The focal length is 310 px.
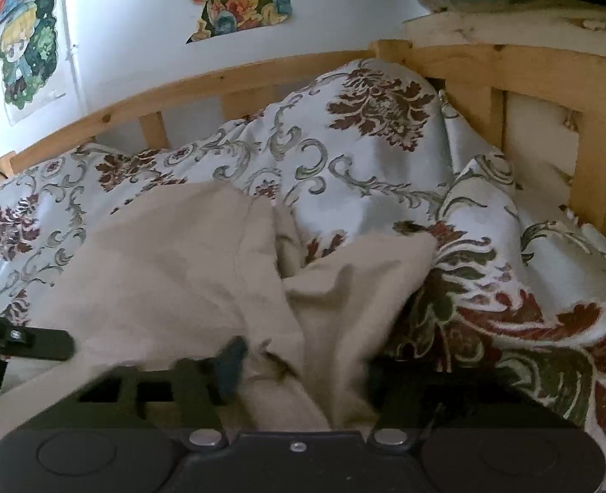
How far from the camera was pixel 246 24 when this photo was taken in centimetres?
56.3

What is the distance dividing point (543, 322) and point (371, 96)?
1.294ft

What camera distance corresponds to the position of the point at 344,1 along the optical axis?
0.541 meters

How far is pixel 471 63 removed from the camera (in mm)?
314

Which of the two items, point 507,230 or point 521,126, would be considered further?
point 521,126

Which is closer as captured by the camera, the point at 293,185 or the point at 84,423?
the point at 84,423

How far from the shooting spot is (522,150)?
0.956 feet

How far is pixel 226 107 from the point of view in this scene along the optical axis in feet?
1.981

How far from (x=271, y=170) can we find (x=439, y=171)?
0.213m

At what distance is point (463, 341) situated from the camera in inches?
4.26

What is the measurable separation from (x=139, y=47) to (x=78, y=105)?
8.72 inches

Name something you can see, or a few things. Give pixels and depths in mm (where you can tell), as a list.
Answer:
- garment (160, 282)
- bedspread (380, 148): 355 mm

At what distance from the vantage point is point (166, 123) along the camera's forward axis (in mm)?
617

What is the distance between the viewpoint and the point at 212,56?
0.594m

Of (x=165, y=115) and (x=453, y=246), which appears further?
(x=165, y=115)

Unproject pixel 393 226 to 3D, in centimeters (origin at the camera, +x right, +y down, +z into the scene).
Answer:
(7.6, -1.7, 25.9)

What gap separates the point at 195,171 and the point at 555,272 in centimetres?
46.6

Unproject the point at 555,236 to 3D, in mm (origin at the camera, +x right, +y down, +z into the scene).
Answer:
(176, -11, 169)
